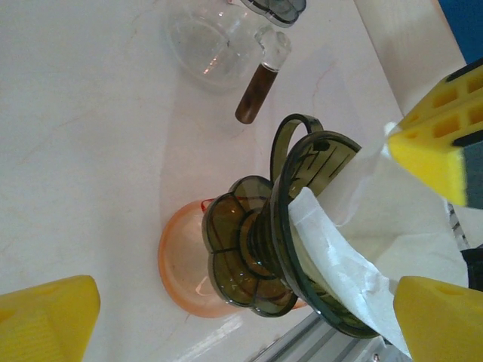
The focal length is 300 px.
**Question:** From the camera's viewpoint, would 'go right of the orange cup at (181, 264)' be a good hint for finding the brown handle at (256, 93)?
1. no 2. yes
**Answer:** 2. yes

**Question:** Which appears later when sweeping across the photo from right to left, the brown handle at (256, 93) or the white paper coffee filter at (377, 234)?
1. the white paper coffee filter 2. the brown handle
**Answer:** 2. the brown handle

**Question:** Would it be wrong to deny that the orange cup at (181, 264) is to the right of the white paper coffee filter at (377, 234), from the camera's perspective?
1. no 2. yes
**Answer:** 1. no

